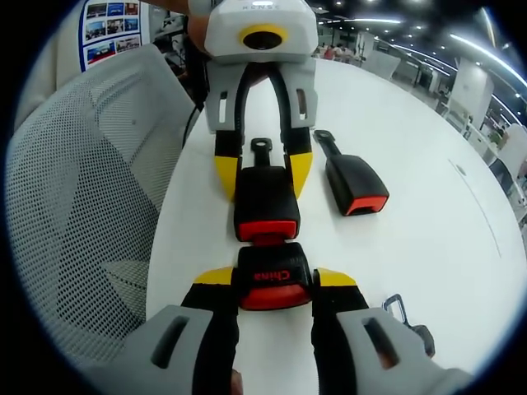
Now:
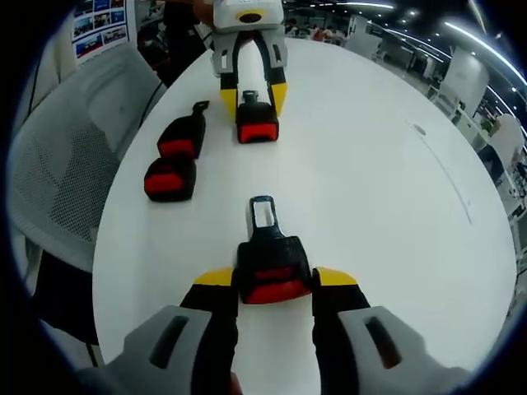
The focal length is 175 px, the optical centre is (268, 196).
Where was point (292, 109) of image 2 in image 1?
[369, 156]
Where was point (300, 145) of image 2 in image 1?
[395, 209]
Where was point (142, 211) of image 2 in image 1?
hidden
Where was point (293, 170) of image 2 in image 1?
[399, 245]
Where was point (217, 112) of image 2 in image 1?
hidden
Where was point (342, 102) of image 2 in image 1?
[402, 144]
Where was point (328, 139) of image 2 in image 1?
[411, 198]
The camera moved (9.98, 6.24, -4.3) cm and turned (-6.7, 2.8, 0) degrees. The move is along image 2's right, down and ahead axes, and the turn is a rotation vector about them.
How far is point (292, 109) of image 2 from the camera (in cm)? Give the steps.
Match in image 1: (369, 156)
Lens distortion: too large to triangulate
Depth by eye ≈ 26.9 cm
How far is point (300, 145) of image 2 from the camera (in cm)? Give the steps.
Match in image 1: (395, 209)
Lens distortion: too large to triangulate
Depth by eye ≈ 21.7 cm
